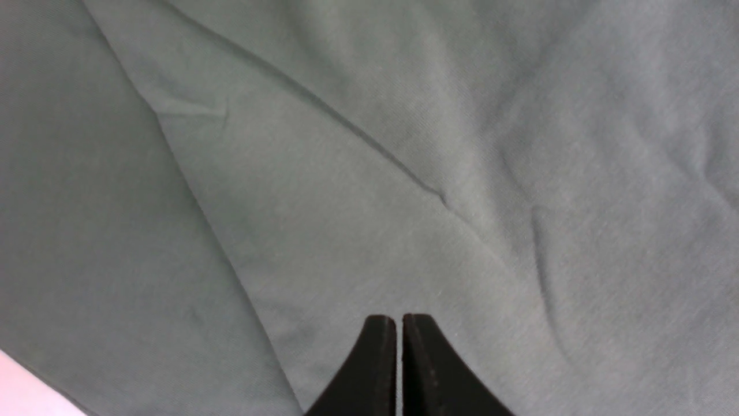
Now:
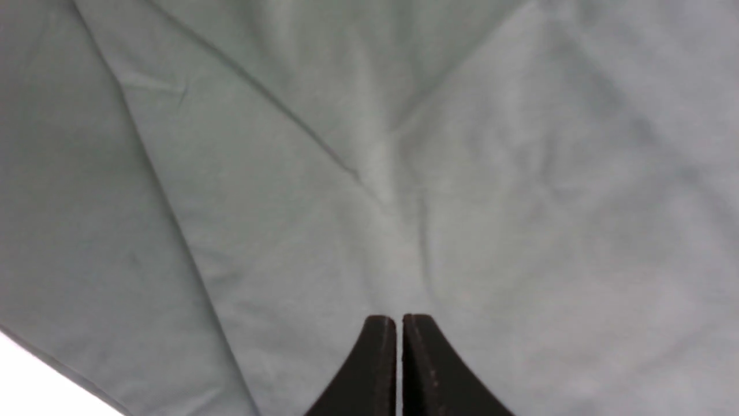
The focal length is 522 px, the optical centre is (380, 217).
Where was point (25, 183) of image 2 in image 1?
[71, 238]
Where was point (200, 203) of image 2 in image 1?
[258, 246]
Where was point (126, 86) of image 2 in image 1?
[162, 117]
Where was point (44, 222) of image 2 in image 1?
[95, 280]
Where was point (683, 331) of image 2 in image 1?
out of view
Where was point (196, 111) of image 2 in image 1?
[241, 137]
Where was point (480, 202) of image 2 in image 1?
[615, 217]
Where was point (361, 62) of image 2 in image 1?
[435, 47]
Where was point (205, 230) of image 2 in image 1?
[266, 278]
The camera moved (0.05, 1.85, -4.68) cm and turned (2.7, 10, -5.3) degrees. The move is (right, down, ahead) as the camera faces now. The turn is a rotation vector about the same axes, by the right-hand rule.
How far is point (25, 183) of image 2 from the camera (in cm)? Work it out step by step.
In image 1: (71, 238)
Lens distortion: small
With the camera's turn undone = (71, 238) rotated by (-2.7, -10, 5.3) degrees = (-70, 230)
Parallax in x = -70 − 25 = -95 px
Pixels from centre = -70 − 380 = -450 px
Depth = (focal length × move right − pixels from centre × move ahead) ÷ parallax = (522 × 0.05 − (-450) × (-4.68)) ÷ (-95) = (26.1 − 2106) ÷ (-95) = -2079.9 ÷ (-95) = 21.9 cm
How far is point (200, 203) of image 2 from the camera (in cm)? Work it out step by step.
In image 1: (258, 246)
Lens distortion: small
With the camera's turn undone = (258, 246) rotated by (-2.7, -10, 5.3) degrees = (153, 257)
Parallax in y = 257 − 203 = 54 px
Pixels from centre = 257 − 217 = 40 px
Depth = (focal length × move down − pixels from centre × move ahead) ÷ parallax = (522 × 1.85 − 40 × (-4.68)) ÷ 54 = (965.7 − (-187.2)) ÷ 54 = 1152.9 ÷ 54 = 21.4 cm
